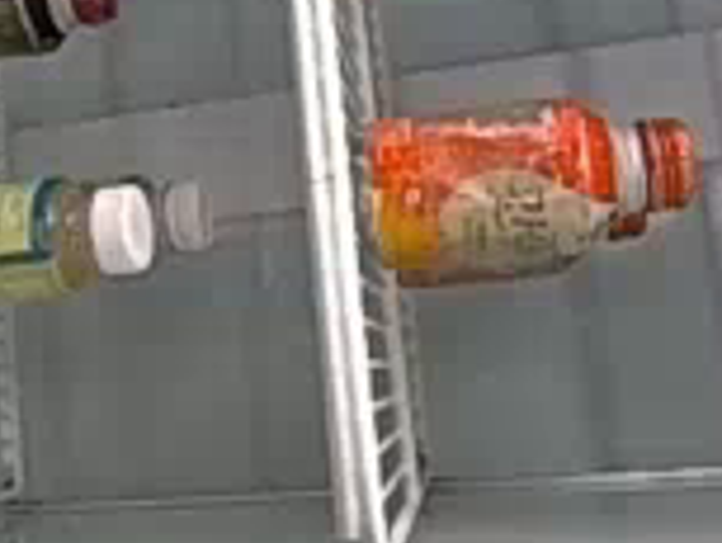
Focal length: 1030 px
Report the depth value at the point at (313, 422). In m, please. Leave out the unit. 0.706
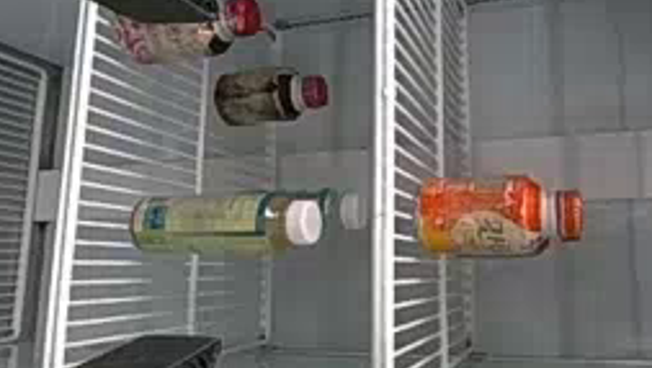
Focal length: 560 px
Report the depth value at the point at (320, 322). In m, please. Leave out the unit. 0.776
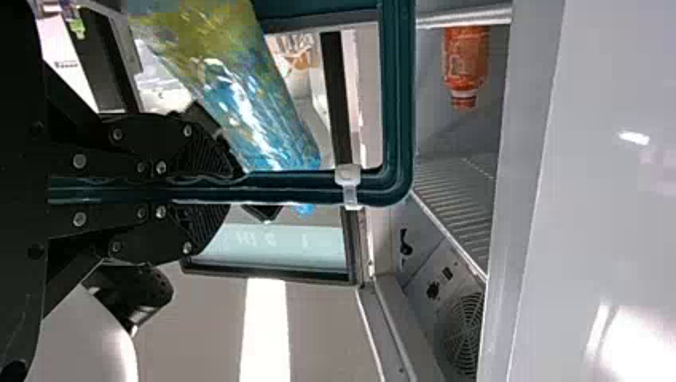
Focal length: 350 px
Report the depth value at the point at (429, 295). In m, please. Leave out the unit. 0.805
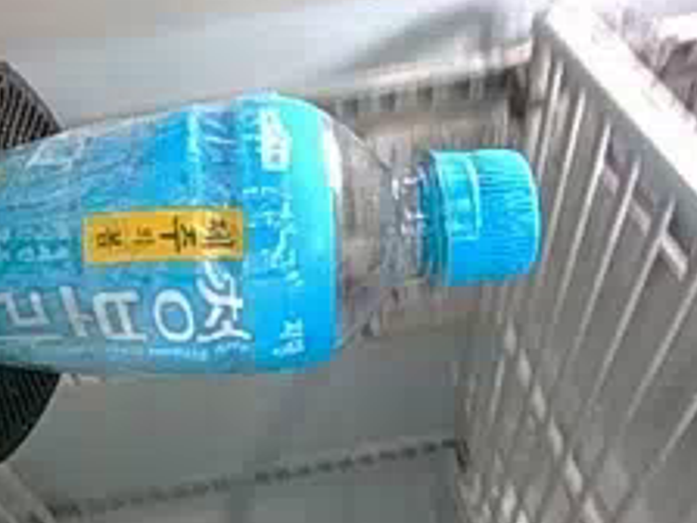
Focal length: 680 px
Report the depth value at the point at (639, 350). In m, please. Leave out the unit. 0.211
